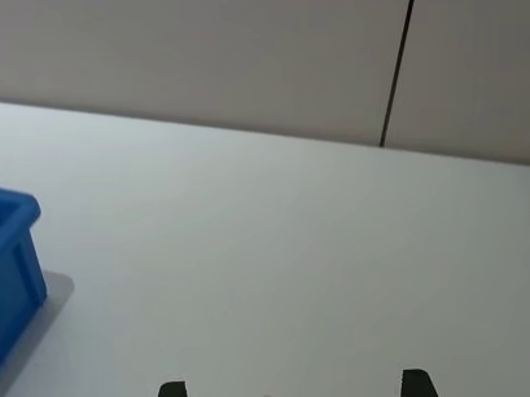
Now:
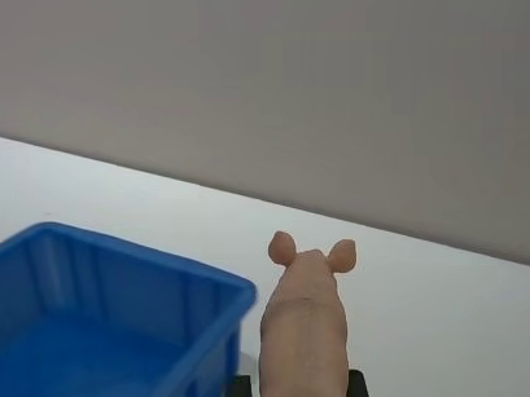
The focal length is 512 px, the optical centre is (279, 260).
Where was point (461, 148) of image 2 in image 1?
[267, 30]
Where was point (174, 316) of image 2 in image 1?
out of view
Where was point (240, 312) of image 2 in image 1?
[17, 227]
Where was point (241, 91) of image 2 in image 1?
out of view
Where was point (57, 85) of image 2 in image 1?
out of view
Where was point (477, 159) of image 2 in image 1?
[285, 41]
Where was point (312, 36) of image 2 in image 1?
out of view
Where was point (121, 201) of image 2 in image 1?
out of view
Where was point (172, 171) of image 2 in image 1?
out of view
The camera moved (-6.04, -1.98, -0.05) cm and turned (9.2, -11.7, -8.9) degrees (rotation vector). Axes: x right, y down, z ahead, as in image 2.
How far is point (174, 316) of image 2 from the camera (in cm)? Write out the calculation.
In image 1: out of view, so can't triangulate
Depth ≈ 35.9 cm
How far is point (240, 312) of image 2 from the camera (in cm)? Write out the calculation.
In image 1: (17, 227)
Lens distortion: small
With the camera's turn undone = (17, 227) rotated by (-9.2, 11.7, 8.9) degrees = (140, 279)
Parallax in x = 140 − 240 = -100 px
Pixels from centre = 140 − 279 = -139 px
Depth = (focal length × move right − pixels from centre × move ahead) / parallax = (512 × (-6.04) − (-139) × (-0.05)) / (-100) = (-3092.48 − 6.95) / (-100) = -3099.43 / (-100) = 31.0 cm
